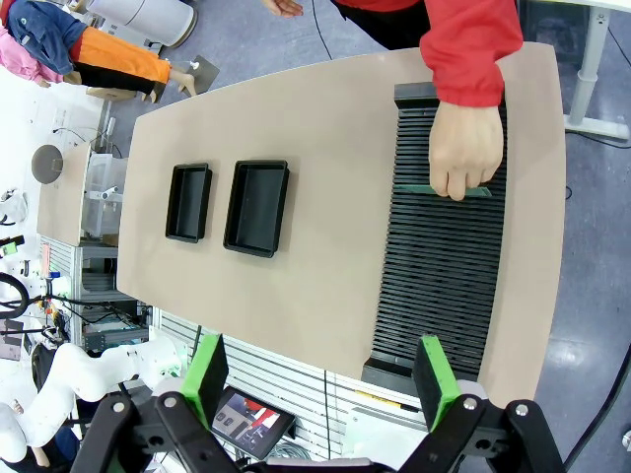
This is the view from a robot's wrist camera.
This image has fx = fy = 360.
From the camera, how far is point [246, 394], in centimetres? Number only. 90.9
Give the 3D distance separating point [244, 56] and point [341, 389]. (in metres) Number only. 2.077
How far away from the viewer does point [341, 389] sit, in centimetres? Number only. 74.9
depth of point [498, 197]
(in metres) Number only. 0.457
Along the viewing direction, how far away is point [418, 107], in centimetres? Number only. 52.1
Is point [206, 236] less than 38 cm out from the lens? no
